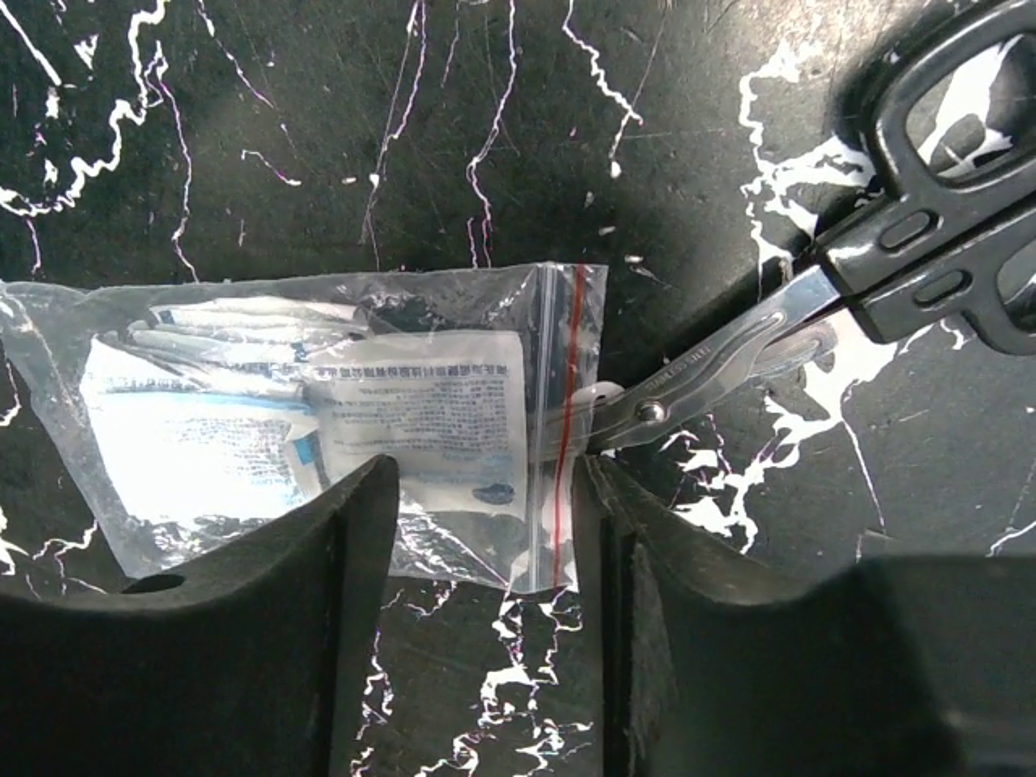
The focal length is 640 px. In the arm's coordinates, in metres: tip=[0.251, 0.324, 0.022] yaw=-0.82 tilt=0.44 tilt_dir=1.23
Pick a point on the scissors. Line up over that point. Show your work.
Scissors: at (918, 258)
Spot straight below the gripper: (488, 456)
Offset right in the picture ≈ 0.080 m
Offset up in the picture ≈ 0.055 m
Picture right, in the arm's axes = (cos(yaw), sin(yaw)) = (cos(-0.82), sin(-0.82)) = (0.682, -0.731)
Picture up, in the arm's axes = (-sin(yaw), cos(yaw)) = (0.731, 0.682)
Move = offset right × picture right + offset up × picture up = 0.080 × (0.682, -0.731) + 0.055 × (0.731, 0.682) = (0.095, -0.021) m
New position = tip + move = (0.251, 0.324) + (0.095, -0.021) = (0.346, 0.303) m
Distance to move = √(0.095² + (-0.021)²) = 0.097 m
Lined up before moving (within 0.02 m)? 0.097 ≥ 0.02, so no
